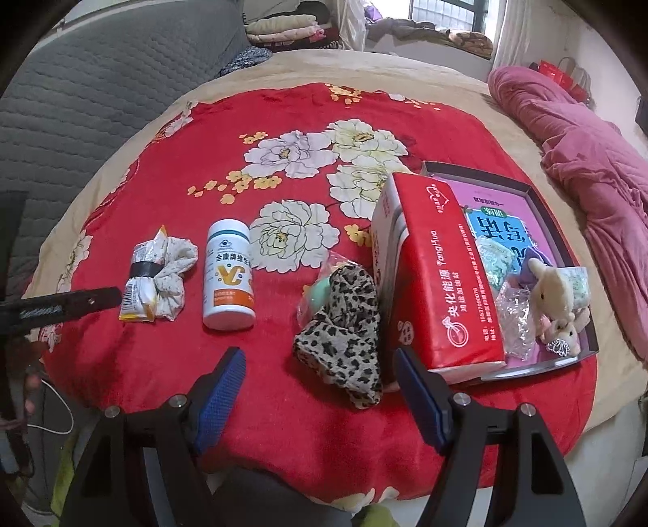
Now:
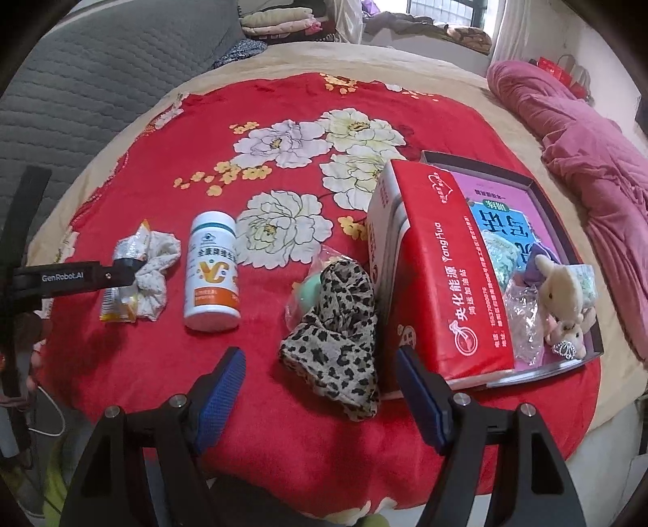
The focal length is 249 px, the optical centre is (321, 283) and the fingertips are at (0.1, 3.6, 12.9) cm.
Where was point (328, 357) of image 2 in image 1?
[337, 349]
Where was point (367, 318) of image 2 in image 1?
[371, 316]
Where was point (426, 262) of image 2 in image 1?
[422, 266]
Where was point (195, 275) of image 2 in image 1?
[214, 278]
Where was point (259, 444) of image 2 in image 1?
[272, 432]
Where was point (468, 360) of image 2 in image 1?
[459, 351]
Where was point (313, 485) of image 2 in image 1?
[321, 470]
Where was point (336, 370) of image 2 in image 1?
[344, 361]
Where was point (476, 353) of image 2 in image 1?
[467, 345]
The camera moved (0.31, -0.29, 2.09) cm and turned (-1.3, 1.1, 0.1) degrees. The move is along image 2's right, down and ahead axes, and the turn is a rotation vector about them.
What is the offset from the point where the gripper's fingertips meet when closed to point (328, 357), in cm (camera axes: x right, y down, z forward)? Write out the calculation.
In image 1: (337, 349)
Lens distortion: small
Without the rotation = (337, 349) rotated by (1.3, -1.1, -0.1) degrees = (332, 343)
Disparity in y = 343 − 357 = -14 px
Pixels from centre = 343 − 283 = 60 px
Depth = (focal length × move down − pixels from centre × move ahead) ÷ disparity = (249 × (-0.29) − 60 × 2.09) ÷ (-14) = (-72.21 − 125.4) ÷ (-14) = -197.61 ÷ (-14) = 14.1 cm
Right of the camera = (x − centre x) × depth ÷ focal length = (328 − 321) × 14.1 ÷ 249 = 0.4 cm
Down from the camera = (y − centre y) × depth ÷ focal length = (357 − 283) × 14.1 ÷ 249 = 4.2 cm
Offset = (right, down, depth) − fingertips = (0.4, 4.2, 14.1) − (0.1, 3.6, 12.9) = (0.3, 0.6, 1.2) cm
Between the fingers? maybe
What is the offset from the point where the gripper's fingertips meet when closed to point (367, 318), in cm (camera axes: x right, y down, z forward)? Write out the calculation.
In image 1: (371, 316)
Lens distortion: small
Without the rotation = (371, 316) rotated by (1.3, -1.1, -0.1) degrees = (366, 310)
Disparity in y = 310 − 318 = -8 px, too small to triangulate
Depth by eye ≈ 16.6 cm
Right of the camera = (x − centre x) × depth ÷ focal length = (367 − 321) × 16.6 ÷ 249 = 3.1 cm
Down from the camera = (y − centre y) × depth ÷ focal length = (318 − 283) × 16.6 ÷ 249 = 2.3 cm
Offset = (right, down, depth) − fingertips = (3.1, 2.3, 16.6) − (0.1, 3.6, 12.9) = (3.0, -1.3, 3.7) cm
Between the fingers? no
